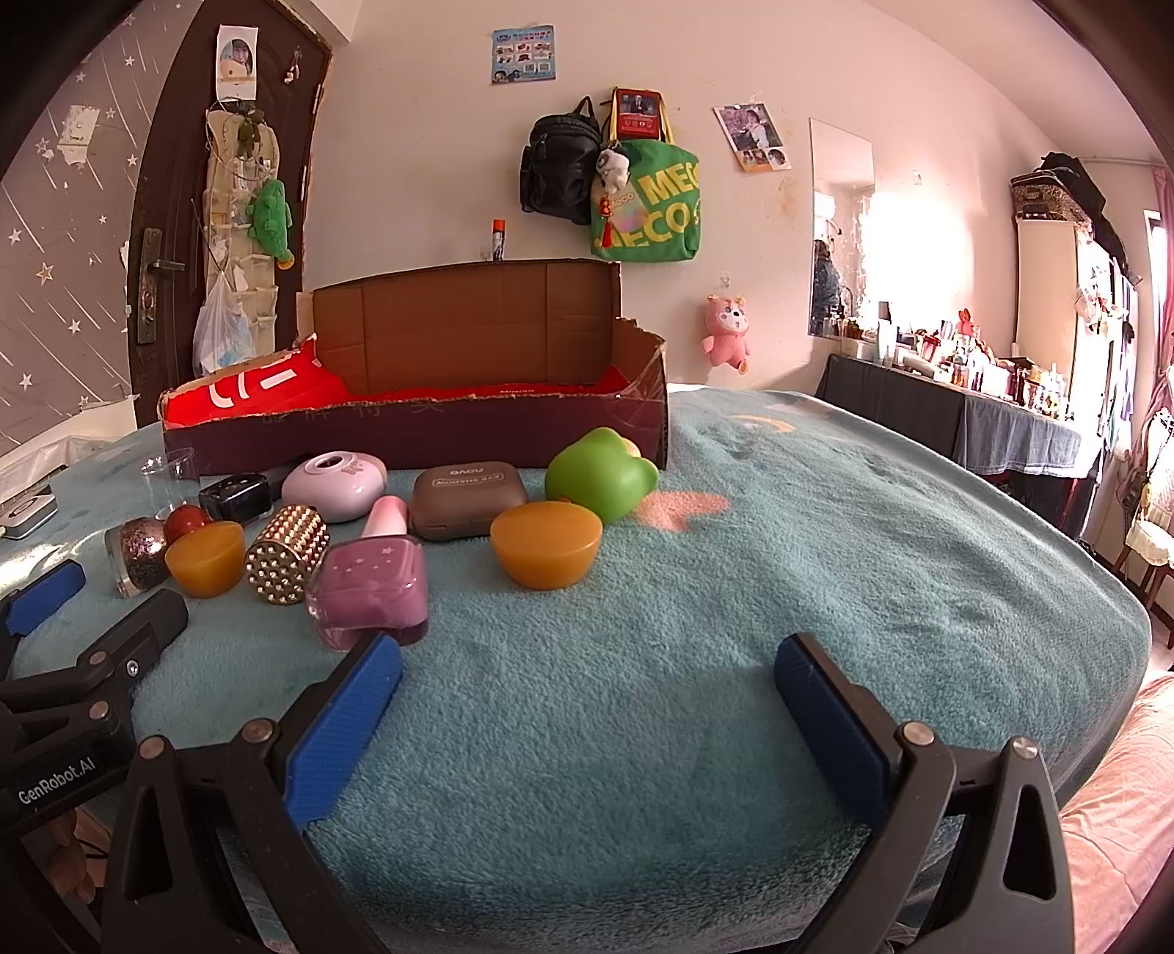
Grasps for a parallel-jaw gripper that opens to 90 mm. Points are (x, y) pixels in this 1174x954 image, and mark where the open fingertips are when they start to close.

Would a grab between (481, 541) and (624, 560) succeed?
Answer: Yes

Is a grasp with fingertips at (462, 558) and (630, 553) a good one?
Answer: Yes

